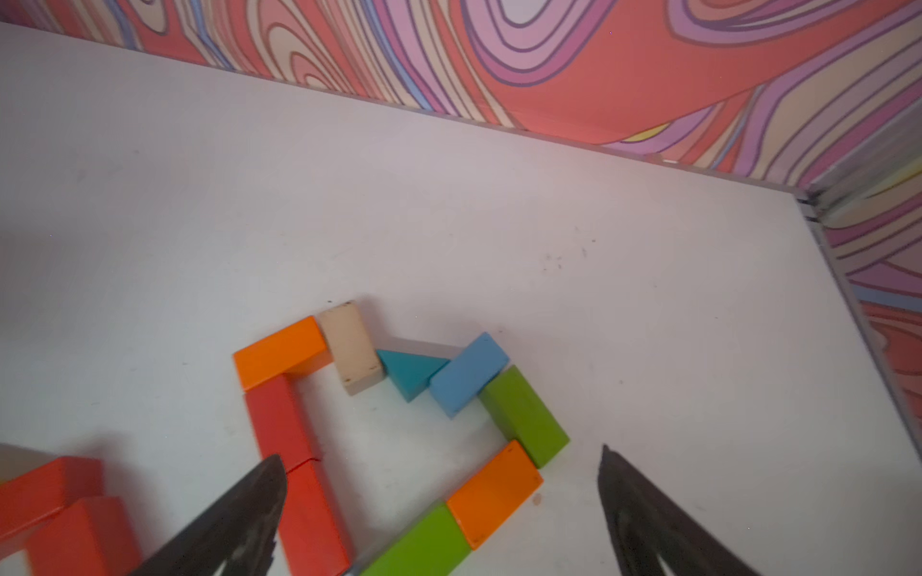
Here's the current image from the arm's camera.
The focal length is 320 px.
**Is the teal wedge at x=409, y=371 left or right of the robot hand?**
left

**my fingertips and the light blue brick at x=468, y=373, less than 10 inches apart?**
yes

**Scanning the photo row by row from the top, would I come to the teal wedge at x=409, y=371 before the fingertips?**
yes

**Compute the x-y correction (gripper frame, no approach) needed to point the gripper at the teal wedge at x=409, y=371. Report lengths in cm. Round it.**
left 3 centimeters, down 7 centimeters

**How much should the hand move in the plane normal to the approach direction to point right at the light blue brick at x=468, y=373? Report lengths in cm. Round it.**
right 1 centimeter / down 7 centimeters

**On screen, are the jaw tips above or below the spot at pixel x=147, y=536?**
above

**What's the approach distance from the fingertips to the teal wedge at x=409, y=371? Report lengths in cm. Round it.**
12 centimeters

